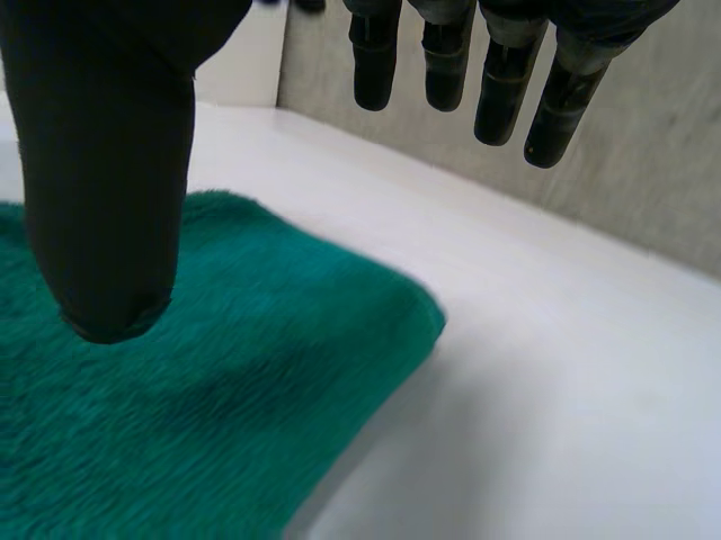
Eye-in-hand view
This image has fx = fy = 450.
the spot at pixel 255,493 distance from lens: 158 millimeters.
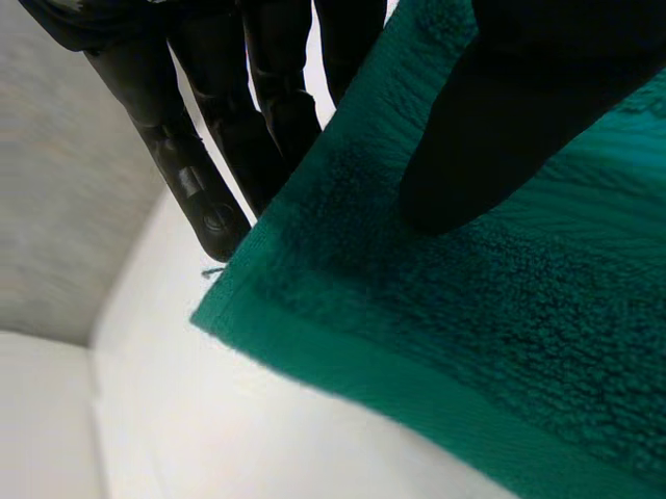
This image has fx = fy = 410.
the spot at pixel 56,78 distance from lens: 519 millimeters.
